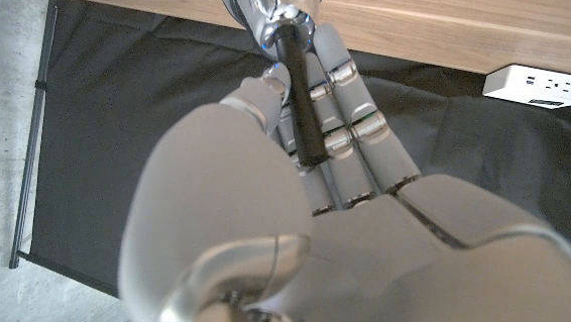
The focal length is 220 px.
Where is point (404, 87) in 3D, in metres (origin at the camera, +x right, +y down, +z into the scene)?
(0.289, -0.165, 0.536)

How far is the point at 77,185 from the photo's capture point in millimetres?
746

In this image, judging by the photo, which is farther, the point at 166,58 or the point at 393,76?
the point at 166,58

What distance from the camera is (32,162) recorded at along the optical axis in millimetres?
780

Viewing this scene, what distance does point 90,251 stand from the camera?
74.7 centimetres

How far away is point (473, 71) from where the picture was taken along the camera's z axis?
1.649 ft

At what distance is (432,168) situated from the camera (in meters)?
0.516

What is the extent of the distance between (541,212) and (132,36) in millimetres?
1122

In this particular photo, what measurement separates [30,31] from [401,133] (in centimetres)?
112.9

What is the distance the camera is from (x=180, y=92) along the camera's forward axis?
656mm

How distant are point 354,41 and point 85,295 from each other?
1553mm

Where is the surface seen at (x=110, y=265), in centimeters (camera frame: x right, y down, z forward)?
(-55.5, 30.7, 73.3)

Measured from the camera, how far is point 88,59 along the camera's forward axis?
0.714 metres

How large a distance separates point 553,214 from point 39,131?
1431 millimetres

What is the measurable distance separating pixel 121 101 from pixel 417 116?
82.9 cm

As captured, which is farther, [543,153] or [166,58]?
[166,58]

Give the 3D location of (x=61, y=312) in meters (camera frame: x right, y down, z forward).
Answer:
(-1.002, 0.623, 1.040)

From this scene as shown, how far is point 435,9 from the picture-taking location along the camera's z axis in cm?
35.0

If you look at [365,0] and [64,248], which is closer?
[365,0]

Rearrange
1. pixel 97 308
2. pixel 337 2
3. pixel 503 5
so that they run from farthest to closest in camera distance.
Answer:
1. pixel 97 308
2. pixel 337 2
3. pixel 503 5

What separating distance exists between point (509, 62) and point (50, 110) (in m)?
1.244

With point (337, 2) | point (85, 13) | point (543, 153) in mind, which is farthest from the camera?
point (85, 13)

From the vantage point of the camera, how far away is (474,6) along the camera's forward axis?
0.323 meters
